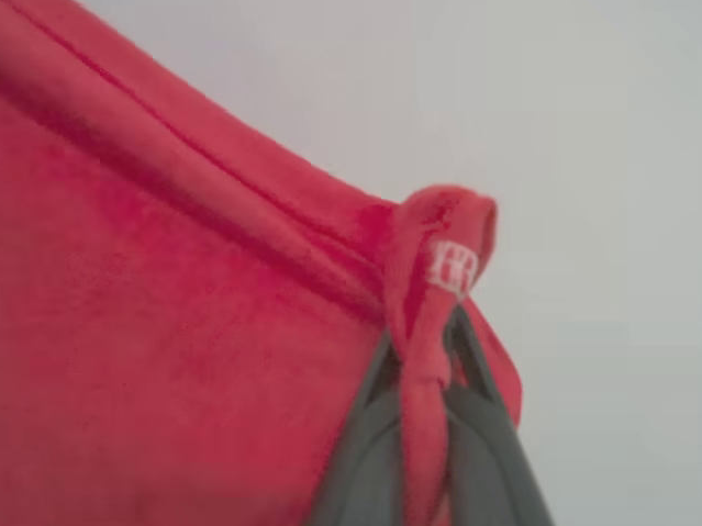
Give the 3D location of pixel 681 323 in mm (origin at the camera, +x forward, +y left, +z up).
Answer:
(251, -162, -30)

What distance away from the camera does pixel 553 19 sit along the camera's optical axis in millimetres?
234

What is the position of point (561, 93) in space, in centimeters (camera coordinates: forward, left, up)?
(23.8, -9.8, 7.9)

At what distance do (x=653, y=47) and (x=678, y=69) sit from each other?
0.017 meters

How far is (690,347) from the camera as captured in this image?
0.827 feet

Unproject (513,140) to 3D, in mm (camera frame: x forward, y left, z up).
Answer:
(239, -75, 56)

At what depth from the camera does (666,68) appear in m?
0.238

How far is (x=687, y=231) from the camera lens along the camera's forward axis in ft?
0.809

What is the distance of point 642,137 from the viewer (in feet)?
0.792

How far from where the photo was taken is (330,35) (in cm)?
23.1

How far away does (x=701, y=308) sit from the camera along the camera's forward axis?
251 mm

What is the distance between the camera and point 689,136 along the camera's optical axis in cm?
24.2

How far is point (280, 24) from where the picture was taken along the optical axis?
0.751 feet
